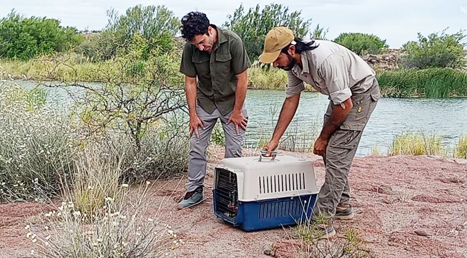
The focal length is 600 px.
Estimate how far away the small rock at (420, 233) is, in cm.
427.0
